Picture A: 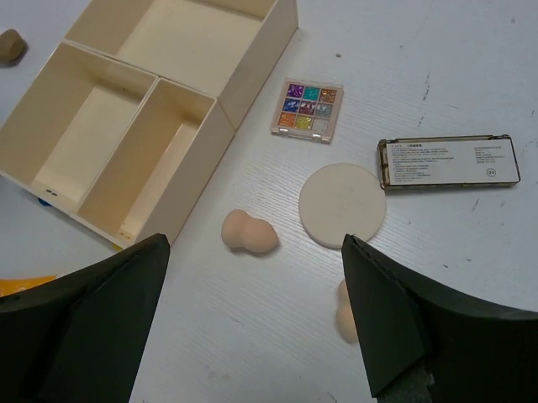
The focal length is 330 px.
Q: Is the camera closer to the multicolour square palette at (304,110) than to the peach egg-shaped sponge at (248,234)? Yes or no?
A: no
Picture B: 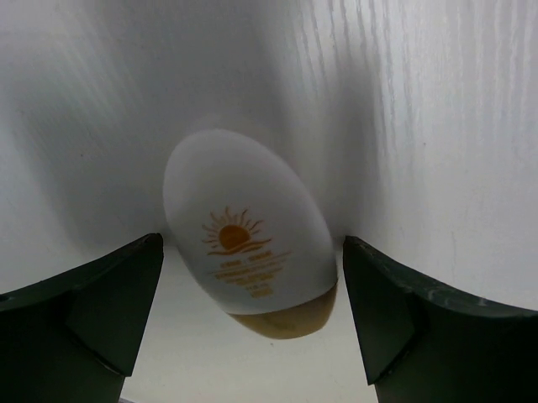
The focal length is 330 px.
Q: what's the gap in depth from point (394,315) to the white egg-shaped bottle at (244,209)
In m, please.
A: approximately 0.031 m
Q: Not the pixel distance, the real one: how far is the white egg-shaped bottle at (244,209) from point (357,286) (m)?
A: approximately 0.052 m
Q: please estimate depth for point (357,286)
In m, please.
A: approximately 0.124 m
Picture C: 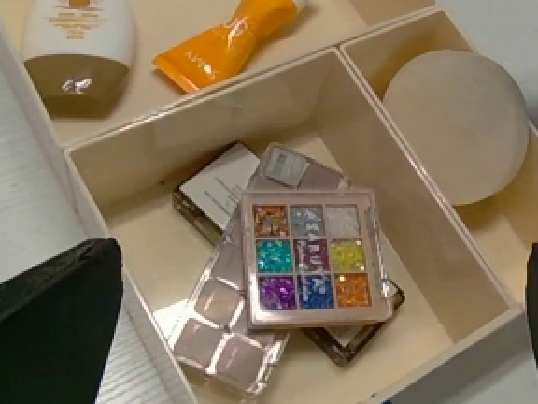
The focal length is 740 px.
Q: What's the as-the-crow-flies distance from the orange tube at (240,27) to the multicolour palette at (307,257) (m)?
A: approximately 0.149 m
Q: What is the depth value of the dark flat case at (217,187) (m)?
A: approximately 0.401 m
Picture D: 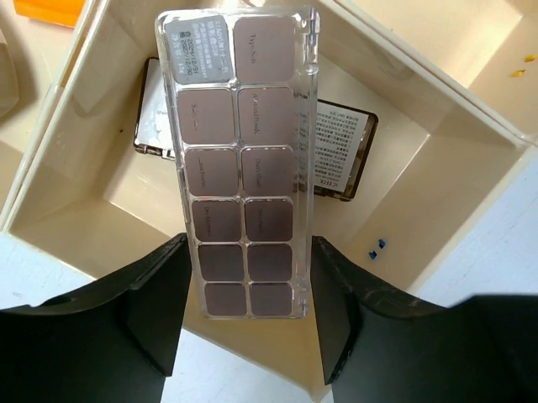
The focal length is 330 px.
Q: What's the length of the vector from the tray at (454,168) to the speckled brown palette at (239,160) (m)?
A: approximately 0.108 m
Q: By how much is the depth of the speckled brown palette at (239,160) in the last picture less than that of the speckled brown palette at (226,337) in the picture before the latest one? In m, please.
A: 0.235 m
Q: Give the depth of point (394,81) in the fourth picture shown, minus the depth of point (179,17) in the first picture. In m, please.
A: -0.301 m
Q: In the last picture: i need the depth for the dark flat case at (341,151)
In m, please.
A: approximately 0.184 m
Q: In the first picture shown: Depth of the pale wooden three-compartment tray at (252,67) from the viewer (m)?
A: approximately 0.357 m
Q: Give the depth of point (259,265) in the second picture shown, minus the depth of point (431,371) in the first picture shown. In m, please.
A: 0.058 m
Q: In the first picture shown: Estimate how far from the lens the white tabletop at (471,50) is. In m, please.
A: approximately 0.367 m
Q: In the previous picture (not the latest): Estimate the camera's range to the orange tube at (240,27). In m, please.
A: approximately 0.434 m
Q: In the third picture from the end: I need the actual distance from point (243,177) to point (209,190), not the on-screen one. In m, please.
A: approximately 0.014 m
